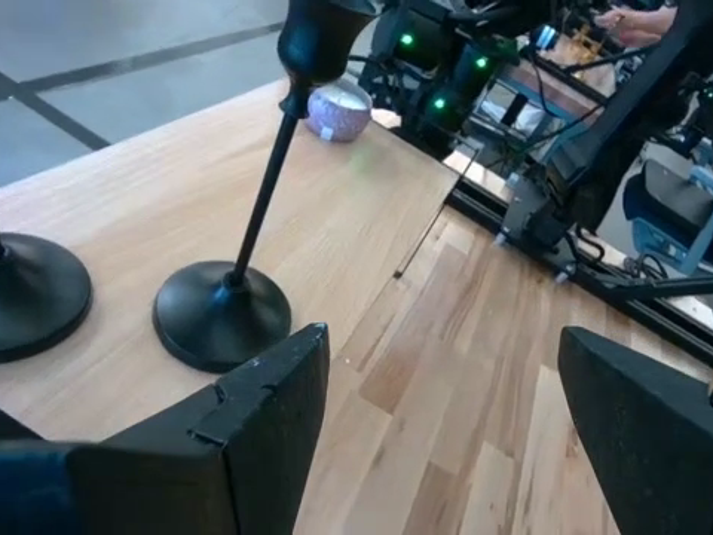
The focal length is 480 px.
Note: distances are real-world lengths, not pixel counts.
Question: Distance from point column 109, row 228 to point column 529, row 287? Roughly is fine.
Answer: 54 cm

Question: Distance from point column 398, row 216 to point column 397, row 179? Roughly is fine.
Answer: 5 cm

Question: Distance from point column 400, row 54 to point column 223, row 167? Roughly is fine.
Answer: 24 cm

